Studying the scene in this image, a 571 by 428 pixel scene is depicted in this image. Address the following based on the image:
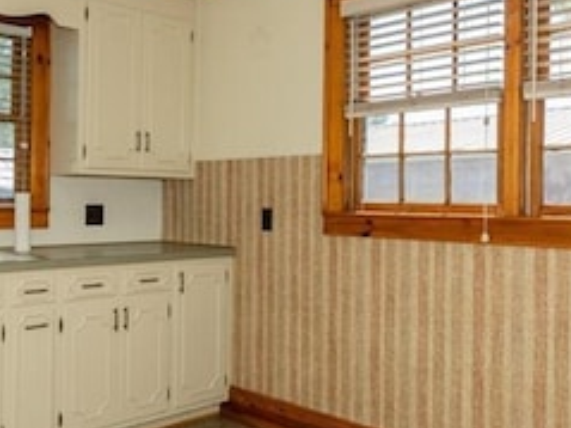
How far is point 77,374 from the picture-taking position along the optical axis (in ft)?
10.5

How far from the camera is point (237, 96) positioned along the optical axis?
13.2 feet

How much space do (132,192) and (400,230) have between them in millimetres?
1755

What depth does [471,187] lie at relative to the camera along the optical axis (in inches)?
124

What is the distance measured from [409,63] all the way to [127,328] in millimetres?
1884

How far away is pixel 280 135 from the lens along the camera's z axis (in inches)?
150

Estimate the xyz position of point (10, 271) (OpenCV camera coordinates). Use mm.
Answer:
(-1223, 254, 2902)

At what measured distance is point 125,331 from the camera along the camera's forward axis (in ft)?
11.2

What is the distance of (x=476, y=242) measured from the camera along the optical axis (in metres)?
3.06

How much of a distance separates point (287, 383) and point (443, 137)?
4.98 ft

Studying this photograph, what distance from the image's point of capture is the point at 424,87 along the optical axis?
3280 mm

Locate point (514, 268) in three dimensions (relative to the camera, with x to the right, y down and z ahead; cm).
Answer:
(90, 22, 297)

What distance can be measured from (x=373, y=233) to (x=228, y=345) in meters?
1.18

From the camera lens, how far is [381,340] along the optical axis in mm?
3381

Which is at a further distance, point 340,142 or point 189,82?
point 189,82

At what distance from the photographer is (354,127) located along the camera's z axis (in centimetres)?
356

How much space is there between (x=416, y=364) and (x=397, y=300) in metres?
0.30

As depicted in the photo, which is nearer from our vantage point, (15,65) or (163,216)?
(15,65)

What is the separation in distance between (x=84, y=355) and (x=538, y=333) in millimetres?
1999

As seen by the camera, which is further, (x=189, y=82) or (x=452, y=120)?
(x=189, y=82)

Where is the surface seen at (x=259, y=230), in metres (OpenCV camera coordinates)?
(-0.17, 0.09, 3.89)
